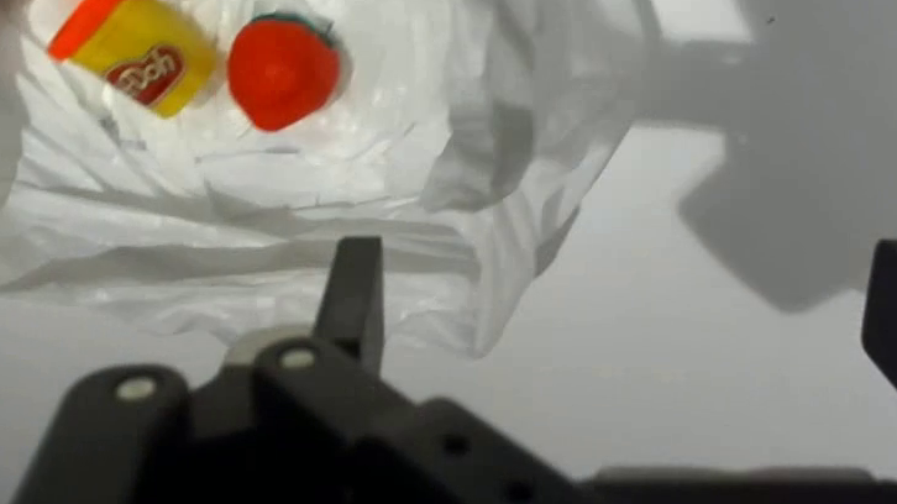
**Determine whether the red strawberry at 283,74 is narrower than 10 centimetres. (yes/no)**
Yes

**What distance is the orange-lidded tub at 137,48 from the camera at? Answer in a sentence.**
Relative to the camera, the orange-lidded tub at 137,48 sits at a depth of 37 centimetres.

